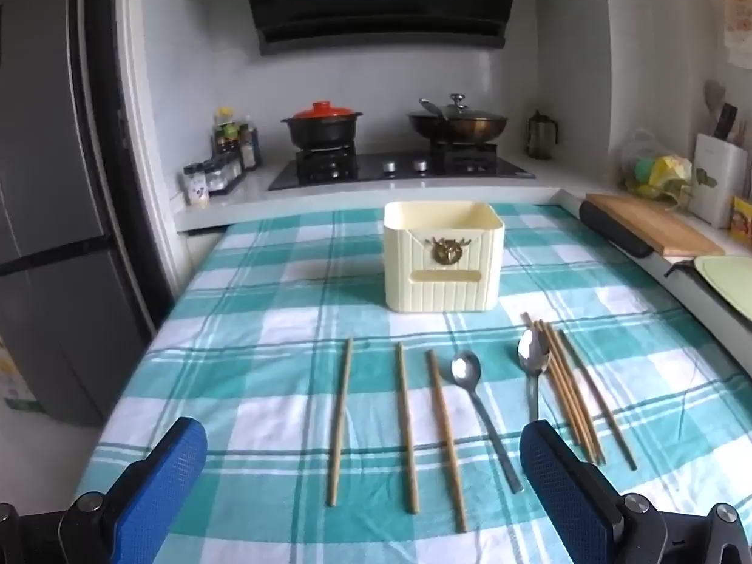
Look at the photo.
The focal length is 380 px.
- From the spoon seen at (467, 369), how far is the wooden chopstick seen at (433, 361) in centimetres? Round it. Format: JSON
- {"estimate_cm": 4}
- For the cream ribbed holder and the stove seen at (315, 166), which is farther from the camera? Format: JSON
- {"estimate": "stove"}
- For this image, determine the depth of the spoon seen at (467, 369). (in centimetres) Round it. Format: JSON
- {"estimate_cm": 40}
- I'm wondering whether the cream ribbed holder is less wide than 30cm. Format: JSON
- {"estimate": true}
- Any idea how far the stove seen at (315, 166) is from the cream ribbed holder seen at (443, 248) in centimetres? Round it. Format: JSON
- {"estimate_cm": 73}
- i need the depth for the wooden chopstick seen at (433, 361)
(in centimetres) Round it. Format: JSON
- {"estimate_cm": 43}
